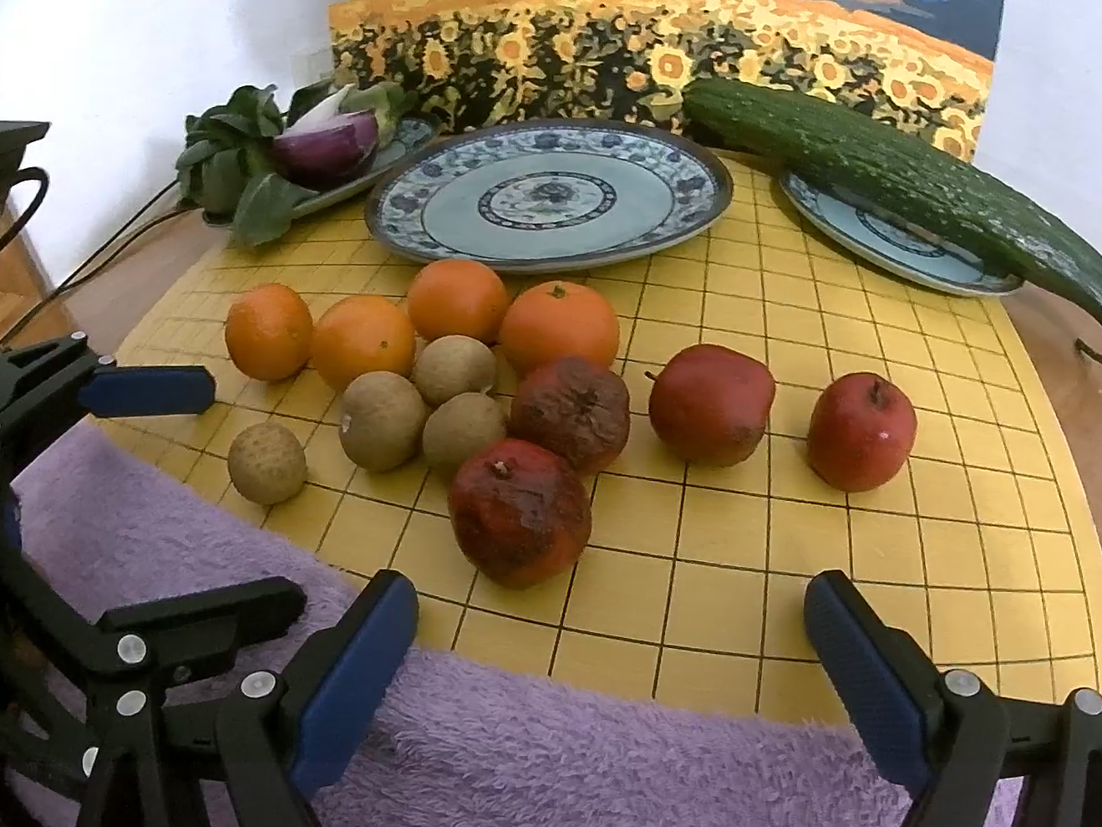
Question: From the camera's view, to reach the yellow grid board at (979, 553), which way must the blue-patterned plate at (548, 195) travel horizontally?
Answer: Right.

Question: Is the sheeny onion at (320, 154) positioned on the right or on the left of the yellow grid board at (979, 553), as seen in the image?
Answer: Left.

Question: versus the sheeny onion, is the round brown fruit at (520, 508) farther or closer in camera depth?
Answer: Closer.

Question: is the round brown fruit at (520, 508) less than 0.01 m across
Answer: No.

Question: To drag the round brown fruit at (520, 508) across to the sheeny onion, does it go up or down in the image?
Answer: Up.

Question: left or right: which way does the round brown fruit at (520, 508) go to reach the sheeny onion?
Answer: Left.

